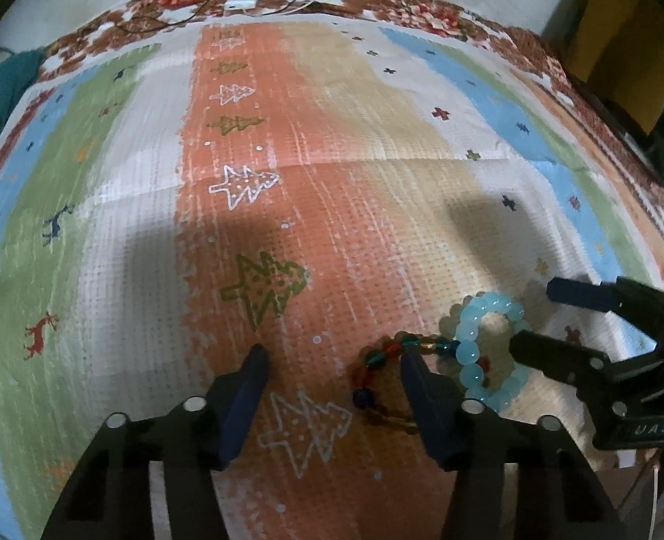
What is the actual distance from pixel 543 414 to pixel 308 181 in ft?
0.670

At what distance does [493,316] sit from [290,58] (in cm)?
33.5

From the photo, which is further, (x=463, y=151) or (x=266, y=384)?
(x=463, y=151)

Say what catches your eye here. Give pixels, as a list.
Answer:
- multicolour bracelet (378,374)

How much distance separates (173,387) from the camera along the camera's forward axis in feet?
0.336

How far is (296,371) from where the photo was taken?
4.58 inches

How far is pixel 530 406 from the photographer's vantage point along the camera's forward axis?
120 mm

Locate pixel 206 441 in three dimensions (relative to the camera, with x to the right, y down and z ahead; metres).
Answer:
(-0.034, 0.045, 0.060)

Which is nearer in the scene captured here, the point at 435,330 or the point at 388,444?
the point at 388,444

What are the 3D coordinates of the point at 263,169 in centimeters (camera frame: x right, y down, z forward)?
(-4.3, -6.4, 16.9)

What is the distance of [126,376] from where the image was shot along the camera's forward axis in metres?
0.099

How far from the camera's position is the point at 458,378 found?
0.402 feet

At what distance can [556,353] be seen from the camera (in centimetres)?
9.4

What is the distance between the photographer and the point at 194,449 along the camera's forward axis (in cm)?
5.5

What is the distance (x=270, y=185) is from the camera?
6.42 inches

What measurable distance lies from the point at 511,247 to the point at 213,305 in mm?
192

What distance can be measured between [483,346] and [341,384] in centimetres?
8.1

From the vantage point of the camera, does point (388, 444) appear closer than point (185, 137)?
Yes
